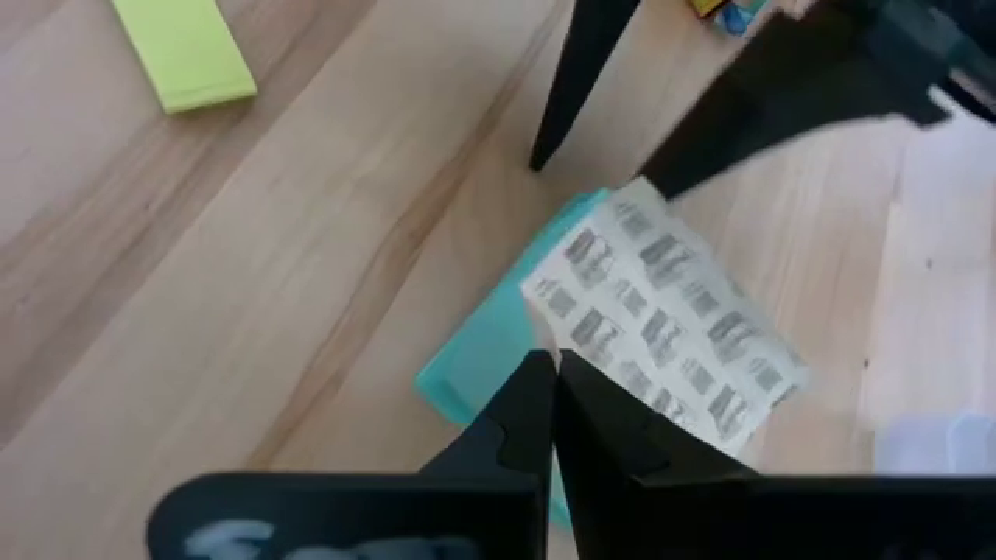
> Find the depth of the tiny yellow block @ (198, 72).
11 cm
> For a straight-on approach to the tiny yellow block @ (198, 72), what lateral and vertical repositioning does the gripper need first?
8 cm left, then 6 cm up
